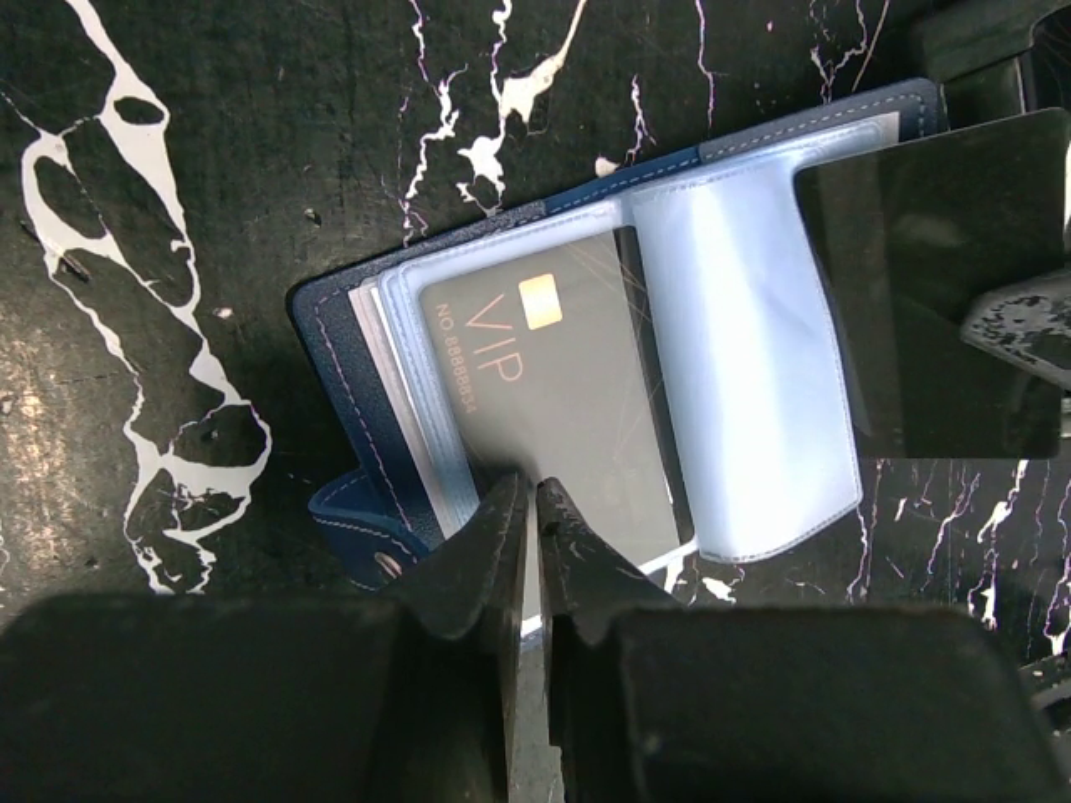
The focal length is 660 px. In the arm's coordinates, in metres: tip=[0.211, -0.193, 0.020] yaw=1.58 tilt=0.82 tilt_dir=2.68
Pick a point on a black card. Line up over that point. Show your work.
Black card: at (561, 402)
Going straight down, the gripper lands at: (529, 492)
Error right in the image: about 0.009 m
Error up in the image: about 0.020 m
Image right, in the arm's axes = (cos(yaw), sin(yaw)) = (cos(1.58), sin(1.58)) = (-0.009, 1.000)
Image up, in the arm's axes = (-sin(yaw), cos(yaw)) = (-1.000, -0.009)
Move = error right * image right + error up * image up = 0.009 * (-0.009, 1.000) + 0.020 * (-1.000, -0.009) = (-0.020, 0.009) m
Target = tip + move = (0.211, -0.193) + (-0.020, 0.009) = (0.191, -0.184) m
Length of the move = sqrt((-0.020)^2 + 0.009^2) = 0.022 m
Already lined up (within 0.02 m)? 0.022 >= 0.02, so no
